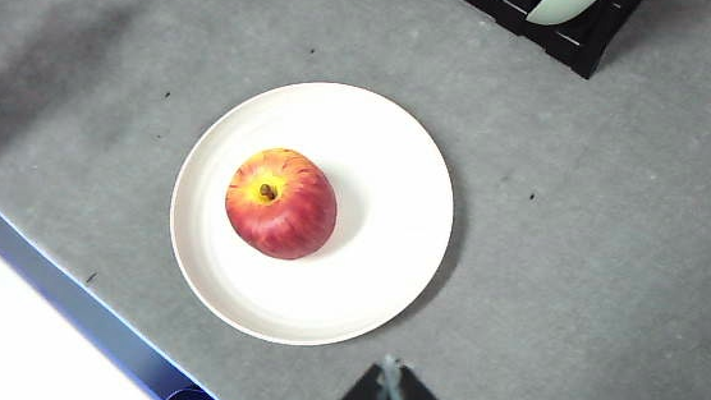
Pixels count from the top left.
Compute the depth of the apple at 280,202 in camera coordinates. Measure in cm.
approx. 36.8cm
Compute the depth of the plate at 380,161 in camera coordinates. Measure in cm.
approx. 44.0cm
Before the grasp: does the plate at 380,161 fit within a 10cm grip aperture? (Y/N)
N
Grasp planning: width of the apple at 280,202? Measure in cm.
approx. 7.5cm
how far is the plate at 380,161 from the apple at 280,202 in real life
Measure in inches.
approx. 4.0in
